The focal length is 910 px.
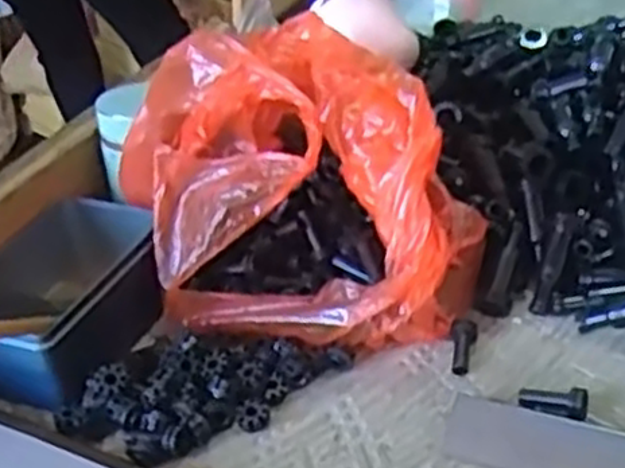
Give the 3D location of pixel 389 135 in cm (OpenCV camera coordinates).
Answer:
(5.0, -6.4, 59.8)

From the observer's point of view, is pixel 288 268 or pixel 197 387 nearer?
pixel 197 387

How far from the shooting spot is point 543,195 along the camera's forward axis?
24.97 inches

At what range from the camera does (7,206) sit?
0.617 metres

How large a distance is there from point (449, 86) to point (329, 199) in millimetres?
157

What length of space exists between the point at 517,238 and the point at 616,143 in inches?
4.05

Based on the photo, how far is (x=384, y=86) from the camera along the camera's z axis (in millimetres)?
633

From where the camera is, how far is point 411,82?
63.5 centimetres

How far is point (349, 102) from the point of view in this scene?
615 mm

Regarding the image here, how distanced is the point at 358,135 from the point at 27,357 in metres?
0.250

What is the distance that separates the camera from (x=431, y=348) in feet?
1.918

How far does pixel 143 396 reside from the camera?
536mm

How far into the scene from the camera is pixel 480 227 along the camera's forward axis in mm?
600

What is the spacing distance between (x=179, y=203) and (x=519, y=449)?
274 millimetres

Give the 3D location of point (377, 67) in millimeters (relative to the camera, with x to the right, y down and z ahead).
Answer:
(46, -117, 653)

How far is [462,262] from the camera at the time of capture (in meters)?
0.598

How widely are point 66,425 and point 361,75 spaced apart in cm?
30.2

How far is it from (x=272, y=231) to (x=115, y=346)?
13.4cm

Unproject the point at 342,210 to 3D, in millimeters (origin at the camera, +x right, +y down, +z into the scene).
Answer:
(22, -17, 661)

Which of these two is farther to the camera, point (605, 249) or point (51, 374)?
point (605, 249)
